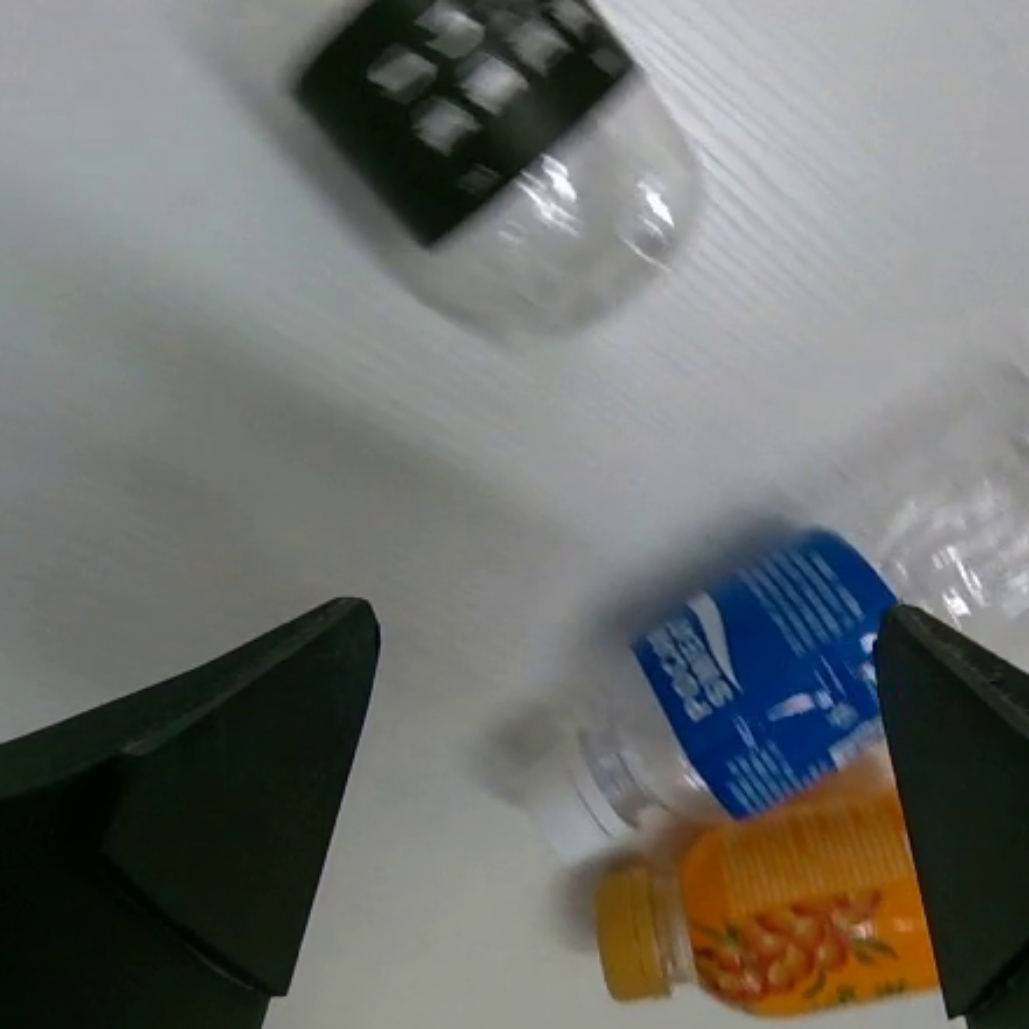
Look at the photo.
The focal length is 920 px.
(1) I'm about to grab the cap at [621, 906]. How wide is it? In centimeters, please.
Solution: 1.7
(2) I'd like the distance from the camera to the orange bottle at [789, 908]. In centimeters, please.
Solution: 26.8
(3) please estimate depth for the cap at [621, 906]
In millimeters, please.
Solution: 286
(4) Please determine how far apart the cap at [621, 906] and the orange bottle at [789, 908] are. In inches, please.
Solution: 2.1
